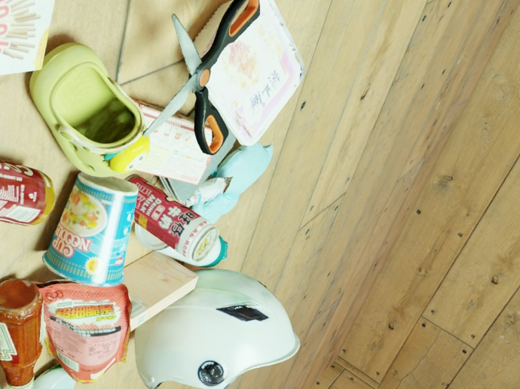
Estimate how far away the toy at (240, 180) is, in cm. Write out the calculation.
Edge pixels: (270, 145), (206, 219)
Physical size parallel to the image plane ≈ 15.4 cm
Size in the image = sqrt((270 - 206)^2 + (219 - 145)^2) = 98 px
Focal length ≈ 690 px
Distance = focal length * physical size / size in the image = 690 * 15.4 / 98 = 108.4 cm
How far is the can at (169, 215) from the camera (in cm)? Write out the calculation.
Edge pixels: (126, 179), (227, 244)
Physical size parallel to the image plane ≈ 15.0 cm
Size in the image = sqrt((227 - 126)^2 + (244 - 179)^2) = 120 px
Distance = focal length * physical size / size in the image = 690 * 15.0 / 120 = 86.2 cm
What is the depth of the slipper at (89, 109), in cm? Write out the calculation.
Edge pixels: (45, 56), (137, 165)
Physical size parallel to the image plane ≈ 14.2 cm
Size in the image = sqrt((137 - 45)^2 + (165 - 56)^2) = 143 px
Distance = focal length * physical size / size in the image = 690 * 14.2 / 143 = 68.5 cm
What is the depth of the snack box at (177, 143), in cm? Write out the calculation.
Edge pixels: (138, 102), (198, 184)
Physical size parallel to the image plane ≈ 12.3 cm
Size in the image = sqrt((198 - 138)^2 + (184 - 102)^2) = 102 px
Distance = focal length * physical size / size in the image = 690 * 12.3 / 102 = 83.2 cm
